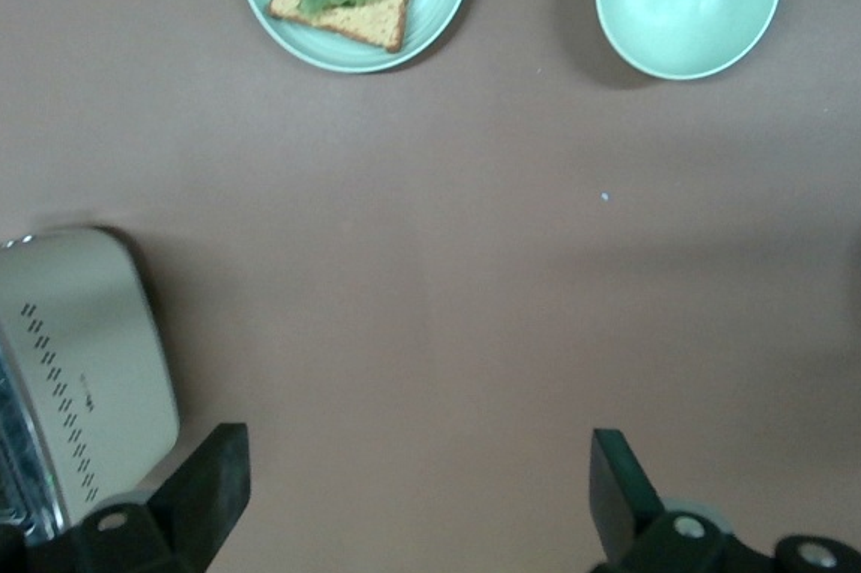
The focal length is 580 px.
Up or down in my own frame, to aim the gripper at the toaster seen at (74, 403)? down
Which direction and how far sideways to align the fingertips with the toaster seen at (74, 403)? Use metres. 0.294 metres left
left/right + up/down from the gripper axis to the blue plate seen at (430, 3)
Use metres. 0.013 metres left, 0.235 metres up
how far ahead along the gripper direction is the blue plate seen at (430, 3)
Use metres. 0.349 metres
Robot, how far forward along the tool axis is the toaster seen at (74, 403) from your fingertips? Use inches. 11.2 inches
